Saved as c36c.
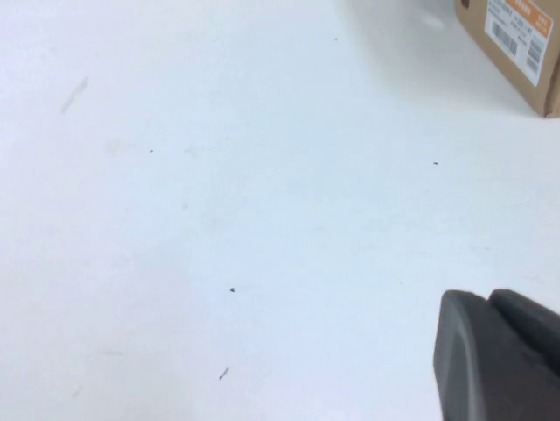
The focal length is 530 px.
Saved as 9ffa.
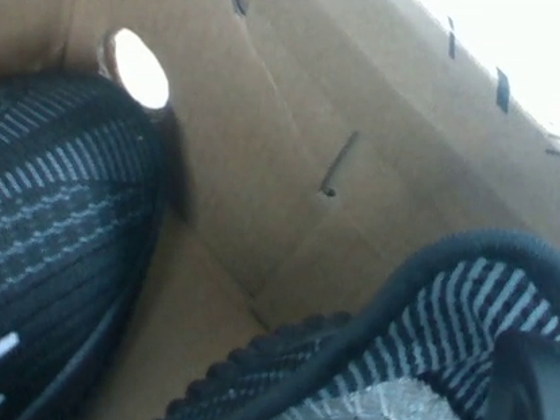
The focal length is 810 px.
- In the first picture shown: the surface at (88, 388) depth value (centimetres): 25
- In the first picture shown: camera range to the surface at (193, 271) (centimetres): 28
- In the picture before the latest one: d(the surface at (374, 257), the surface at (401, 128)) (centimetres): 9
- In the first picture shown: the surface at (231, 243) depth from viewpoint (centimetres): 29
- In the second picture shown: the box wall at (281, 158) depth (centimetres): 20
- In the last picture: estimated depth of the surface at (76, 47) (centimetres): 24
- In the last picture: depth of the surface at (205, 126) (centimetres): 22
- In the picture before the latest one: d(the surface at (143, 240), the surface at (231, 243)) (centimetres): 5
